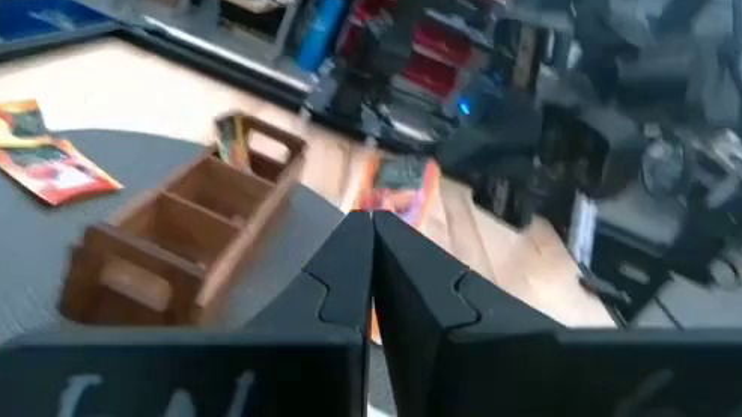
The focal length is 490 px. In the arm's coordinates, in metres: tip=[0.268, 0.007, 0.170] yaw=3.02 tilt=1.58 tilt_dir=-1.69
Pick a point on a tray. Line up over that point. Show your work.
Tray: at (191, 229)
Going straight down, the gripper lands: below the picture
Offset right in the picture ≈ -0.055 m
Offset up in the picture ≈ 0.203 m
Picture right, in the arm's axes = (cos(yaw), sin(yaw)) = (cos(3.02), sin(3.02)) = (-0.993, 0.121)
Picture up, in the arm's axes = (-sin(yaw), cos(yaw)) = (-0.121, -0.993)
Move = offset right × picture right + offset up × picture up = -0.055 × (-0.993, 0.121) + 0.203 × (-0.121, -0.993) = (0.030, -0.208) m
New position = tip + move = (0.268, 0.007) + (0.030, -0.208) = (0.298, -0.201) m
Distance to move = √(0.030² + (-0.208)²) = 0.210 m
Lined up before moving (within 0.02 m)? 0.210 ≥ 0.02, so no
